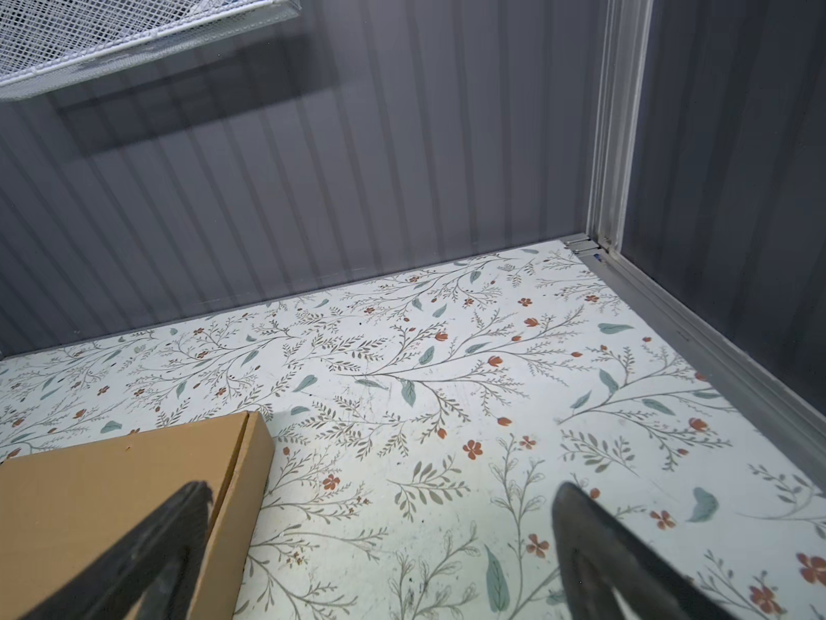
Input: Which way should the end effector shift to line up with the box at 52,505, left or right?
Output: My answer: left.
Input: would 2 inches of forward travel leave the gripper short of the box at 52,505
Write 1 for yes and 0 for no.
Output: 1
